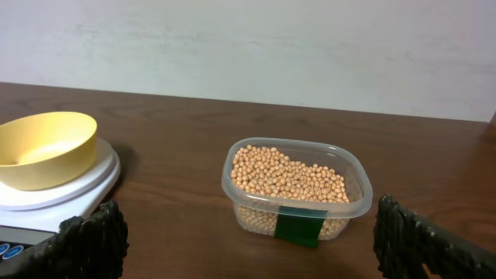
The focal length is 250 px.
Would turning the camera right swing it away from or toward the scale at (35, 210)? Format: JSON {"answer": "away from"}
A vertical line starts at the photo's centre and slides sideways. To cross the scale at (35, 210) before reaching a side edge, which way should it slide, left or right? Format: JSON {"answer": "left"}
